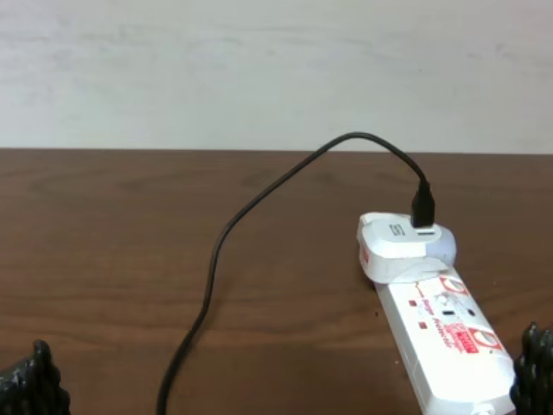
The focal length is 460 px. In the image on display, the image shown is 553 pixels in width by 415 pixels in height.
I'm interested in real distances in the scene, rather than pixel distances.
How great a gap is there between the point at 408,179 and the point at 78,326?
0.397m

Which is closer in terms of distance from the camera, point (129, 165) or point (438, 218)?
point (438, 218)

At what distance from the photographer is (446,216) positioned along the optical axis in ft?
1.585

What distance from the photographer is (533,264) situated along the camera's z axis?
41.5 cm

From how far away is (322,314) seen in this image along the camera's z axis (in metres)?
0.350

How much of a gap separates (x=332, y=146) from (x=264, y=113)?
98mm

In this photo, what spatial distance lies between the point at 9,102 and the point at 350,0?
1.436 ft

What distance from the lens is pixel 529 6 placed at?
1.787 feet

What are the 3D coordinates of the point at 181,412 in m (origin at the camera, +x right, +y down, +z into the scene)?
(-0.057, 0.124, 0.272)

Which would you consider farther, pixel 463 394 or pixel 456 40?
pixel 456 40

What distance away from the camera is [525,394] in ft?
0.282

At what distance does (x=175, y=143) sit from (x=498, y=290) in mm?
427

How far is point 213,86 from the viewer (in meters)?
0.581

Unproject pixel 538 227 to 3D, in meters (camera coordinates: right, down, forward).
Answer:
(0.271, 0.021, 0.469)

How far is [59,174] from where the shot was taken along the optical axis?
543 millimetres

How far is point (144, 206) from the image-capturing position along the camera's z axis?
19.00 inches

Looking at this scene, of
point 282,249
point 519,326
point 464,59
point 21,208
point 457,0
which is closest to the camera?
point 519,326

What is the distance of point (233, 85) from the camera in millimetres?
581

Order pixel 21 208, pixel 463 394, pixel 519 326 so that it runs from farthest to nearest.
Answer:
pixel 21 208 > pixel 519 326 > pixel 463 394

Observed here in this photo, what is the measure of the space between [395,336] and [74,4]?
0.497 m

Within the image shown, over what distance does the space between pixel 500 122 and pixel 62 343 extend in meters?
0.581

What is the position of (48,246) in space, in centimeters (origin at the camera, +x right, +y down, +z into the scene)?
(-20.8, 3.6, 41.7)

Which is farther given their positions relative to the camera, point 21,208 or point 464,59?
point 464,59
